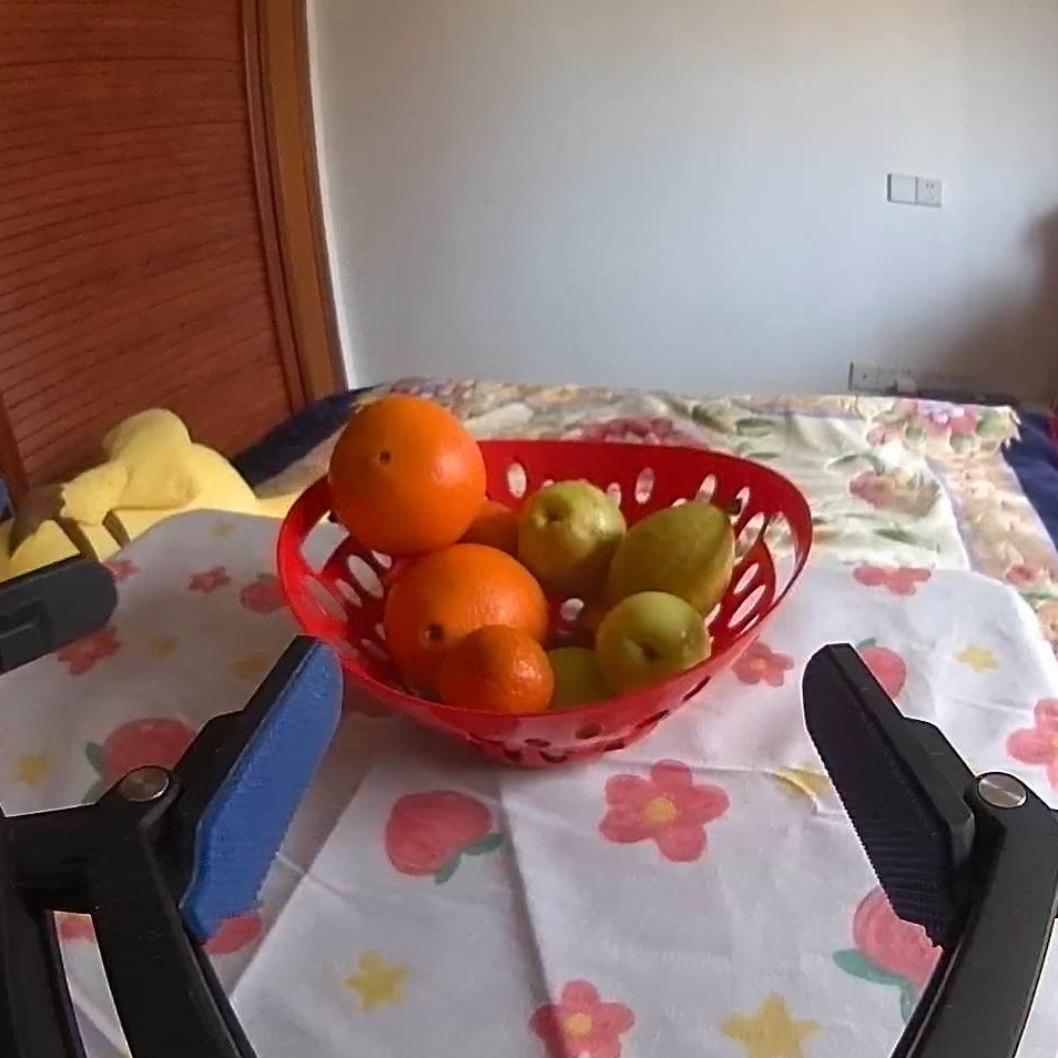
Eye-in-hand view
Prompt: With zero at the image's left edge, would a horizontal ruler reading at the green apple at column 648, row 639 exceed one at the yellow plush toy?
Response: yes

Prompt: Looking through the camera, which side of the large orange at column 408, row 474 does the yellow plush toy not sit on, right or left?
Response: right

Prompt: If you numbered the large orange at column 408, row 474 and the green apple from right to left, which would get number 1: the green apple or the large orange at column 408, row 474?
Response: the green apple

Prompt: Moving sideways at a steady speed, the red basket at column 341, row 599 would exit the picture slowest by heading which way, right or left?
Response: right

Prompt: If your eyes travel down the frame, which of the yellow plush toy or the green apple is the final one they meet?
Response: the green apple

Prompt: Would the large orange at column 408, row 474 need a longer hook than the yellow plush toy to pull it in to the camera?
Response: no

